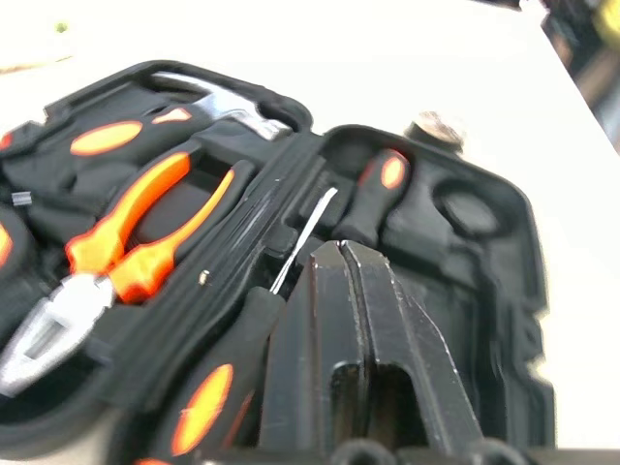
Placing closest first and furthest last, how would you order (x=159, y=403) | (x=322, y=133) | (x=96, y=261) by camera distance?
(x=159, y=403) < (x=96, y=261) < (x=322, y=133)

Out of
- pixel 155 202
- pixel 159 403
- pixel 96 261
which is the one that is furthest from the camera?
pixel 155 202

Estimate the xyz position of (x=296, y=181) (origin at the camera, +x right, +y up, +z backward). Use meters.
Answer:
(-0.007, 0.029, -0.212)

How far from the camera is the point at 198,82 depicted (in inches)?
10.71

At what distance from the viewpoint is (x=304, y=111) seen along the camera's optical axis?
0.852ft

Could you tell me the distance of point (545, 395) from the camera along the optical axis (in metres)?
0.148

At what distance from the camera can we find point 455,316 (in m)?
0.185

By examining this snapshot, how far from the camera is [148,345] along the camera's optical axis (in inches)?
5.38

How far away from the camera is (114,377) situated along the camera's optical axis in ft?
0.418

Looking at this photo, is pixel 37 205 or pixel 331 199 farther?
pixel 331 199

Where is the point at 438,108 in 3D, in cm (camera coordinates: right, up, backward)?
(11.0, 10.7, -32.7)

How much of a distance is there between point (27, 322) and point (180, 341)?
0.191 ft

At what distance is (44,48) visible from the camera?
0.306 meters

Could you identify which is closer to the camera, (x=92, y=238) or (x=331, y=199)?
(x=92, y=238)

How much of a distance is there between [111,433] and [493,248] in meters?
0.195

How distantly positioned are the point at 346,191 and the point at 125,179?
0.398 ft

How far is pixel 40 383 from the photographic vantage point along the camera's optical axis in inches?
5.10

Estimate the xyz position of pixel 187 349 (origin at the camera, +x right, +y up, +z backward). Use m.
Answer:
(-0.045, -0.043, -0.141)

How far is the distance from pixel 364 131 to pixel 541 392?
0.588ft

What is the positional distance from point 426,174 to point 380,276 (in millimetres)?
186

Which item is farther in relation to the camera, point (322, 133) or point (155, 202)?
point (322, 133)

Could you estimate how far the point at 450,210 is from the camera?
0.755 ft

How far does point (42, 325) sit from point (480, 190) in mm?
240
